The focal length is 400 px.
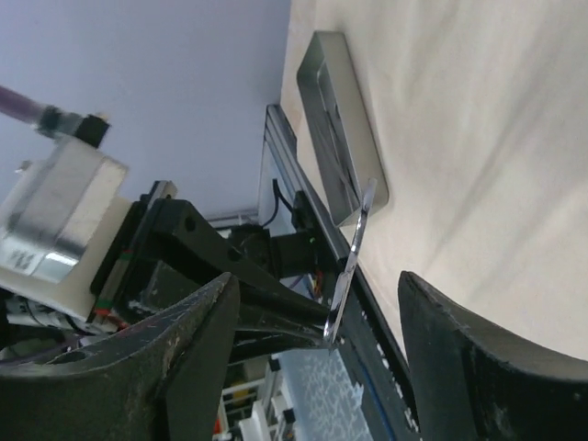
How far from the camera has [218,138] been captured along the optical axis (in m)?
0.76

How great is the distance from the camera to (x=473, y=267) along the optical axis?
0.899 ft

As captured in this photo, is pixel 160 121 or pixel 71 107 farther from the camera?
pixel 160 121

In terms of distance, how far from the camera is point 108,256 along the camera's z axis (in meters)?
0.19

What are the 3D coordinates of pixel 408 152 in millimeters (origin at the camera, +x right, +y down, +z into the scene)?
(97, -57, 330)

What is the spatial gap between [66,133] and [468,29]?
9.29 inches

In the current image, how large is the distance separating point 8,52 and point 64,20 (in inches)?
3.47

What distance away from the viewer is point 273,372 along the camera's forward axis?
932 millimetres

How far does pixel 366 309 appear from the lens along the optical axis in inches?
18.70

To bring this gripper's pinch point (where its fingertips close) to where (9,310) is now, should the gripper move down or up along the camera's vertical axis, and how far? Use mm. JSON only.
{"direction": "down", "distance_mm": 24}

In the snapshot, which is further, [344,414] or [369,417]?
[344,414]

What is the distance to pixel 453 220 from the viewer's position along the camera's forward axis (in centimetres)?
28.7

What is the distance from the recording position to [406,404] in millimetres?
405

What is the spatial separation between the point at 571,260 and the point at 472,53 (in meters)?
0.14

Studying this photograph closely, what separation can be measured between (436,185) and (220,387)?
0.23m

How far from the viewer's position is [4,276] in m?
0.15

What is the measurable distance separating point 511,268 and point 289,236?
355mm

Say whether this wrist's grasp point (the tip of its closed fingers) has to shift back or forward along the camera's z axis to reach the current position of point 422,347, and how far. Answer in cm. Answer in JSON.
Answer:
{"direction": "back", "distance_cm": 3.7}

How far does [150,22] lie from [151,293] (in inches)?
20.82

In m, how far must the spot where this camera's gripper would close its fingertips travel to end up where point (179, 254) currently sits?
0.09

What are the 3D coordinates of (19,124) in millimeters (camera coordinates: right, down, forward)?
(-410, -144, 632)

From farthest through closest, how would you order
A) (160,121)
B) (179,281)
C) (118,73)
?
1. (160,121)
2. (118,73)
3. (179,281)

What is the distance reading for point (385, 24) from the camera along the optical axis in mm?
334

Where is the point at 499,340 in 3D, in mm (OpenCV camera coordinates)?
(44, 25, 80)

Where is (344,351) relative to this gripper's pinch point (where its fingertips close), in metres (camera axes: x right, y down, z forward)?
(0.060, 0.157, 0.388)

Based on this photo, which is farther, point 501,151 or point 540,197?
point 501,151

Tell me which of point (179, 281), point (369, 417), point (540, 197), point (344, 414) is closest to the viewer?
point (179, 281)
